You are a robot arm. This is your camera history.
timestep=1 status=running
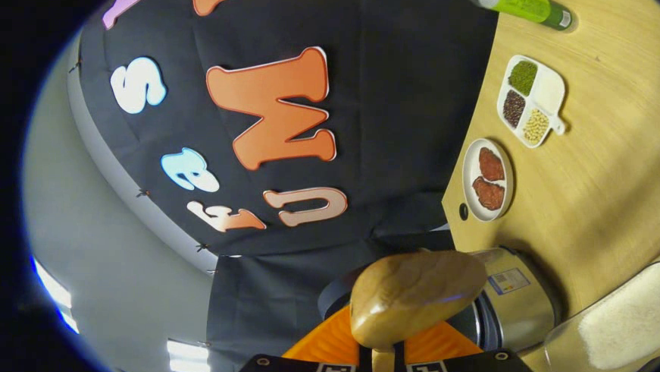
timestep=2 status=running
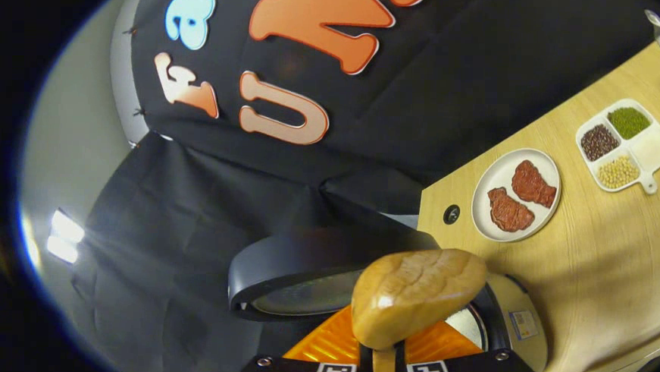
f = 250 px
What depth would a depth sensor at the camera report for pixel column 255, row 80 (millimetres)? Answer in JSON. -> {"result_mm": 583}
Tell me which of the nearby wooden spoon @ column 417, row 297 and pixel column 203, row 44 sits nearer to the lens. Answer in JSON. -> {"result": "nearby wooden spoon @ column 417, row 297"}
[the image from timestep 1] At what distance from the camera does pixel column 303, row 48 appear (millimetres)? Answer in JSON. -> {"result_mm": 450}
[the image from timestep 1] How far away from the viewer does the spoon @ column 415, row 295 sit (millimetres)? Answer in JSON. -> {"result_mm": 69}
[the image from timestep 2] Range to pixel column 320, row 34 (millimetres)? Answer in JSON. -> {"result_mm": 409}
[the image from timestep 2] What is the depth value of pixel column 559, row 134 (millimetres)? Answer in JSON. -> {"result_mm": 303}
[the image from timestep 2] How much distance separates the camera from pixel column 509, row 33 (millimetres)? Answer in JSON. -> {"result_mm": 264}
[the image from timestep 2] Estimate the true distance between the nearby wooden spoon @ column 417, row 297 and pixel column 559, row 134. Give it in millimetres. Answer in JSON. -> {"result_mm": 500}
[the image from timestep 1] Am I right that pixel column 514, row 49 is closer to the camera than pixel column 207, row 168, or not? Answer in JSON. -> {"result": true}
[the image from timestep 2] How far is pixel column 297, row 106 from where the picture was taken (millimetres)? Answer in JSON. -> {"result_mm": 634}
